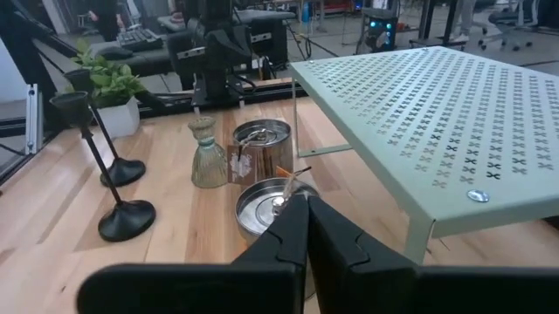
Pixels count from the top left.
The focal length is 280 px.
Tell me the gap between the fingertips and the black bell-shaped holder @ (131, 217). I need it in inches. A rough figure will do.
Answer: around 12 inches
